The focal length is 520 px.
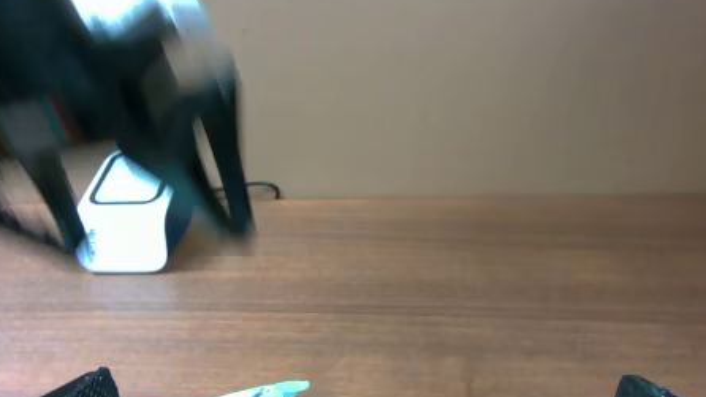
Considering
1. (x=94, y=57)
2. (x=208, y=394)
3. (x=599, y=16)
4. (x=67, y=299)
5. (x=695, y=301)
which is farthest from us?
(x=599, y=16)

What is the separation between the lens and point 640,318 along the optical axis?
1.319ft

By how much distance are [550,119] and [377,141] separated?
0.200 metres

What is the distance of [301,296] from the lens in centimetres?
44.7

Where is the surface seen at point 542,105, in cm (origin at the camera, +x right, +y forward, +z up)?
(21.5, 58.0, 10.6)

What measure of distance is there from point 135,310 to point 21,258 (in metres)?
0.183

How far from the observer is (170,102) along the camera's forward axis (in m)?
0.185

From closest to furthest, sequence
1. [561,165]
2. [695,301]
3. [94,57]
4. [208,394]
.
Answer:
[94,57], [208,394], [695,301], [561,165]

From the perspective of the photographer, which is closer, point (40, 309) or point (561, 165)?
point (40, 309)

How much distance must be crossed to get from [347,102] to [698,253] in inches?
15.48

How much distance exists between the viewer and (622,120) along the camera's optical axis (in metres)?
0.583

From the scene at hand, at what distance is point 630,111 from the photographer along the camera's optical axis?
1.899 feet

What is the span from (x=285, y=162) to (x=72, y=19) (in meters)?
0.454

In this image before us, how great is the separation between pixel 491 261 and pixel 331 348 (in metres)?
0.189

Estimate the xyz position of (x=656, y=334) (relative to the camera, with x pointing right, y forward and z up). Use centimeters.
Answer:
(23.2, 38.3, -10.4)

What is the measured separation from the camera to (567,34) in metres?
0.546

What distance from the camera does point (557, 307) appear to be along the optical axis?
0.419 m

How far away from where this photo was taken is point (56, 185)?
0.187 m

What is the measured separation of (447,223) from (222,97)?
40.5 centimetres

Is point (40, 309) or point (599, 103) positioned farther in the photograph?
point (599, 103)

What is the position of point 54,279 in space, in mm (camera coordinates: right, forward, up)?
(-284, 490, -77)

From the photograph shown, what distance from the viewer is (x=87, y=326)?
0.421 m
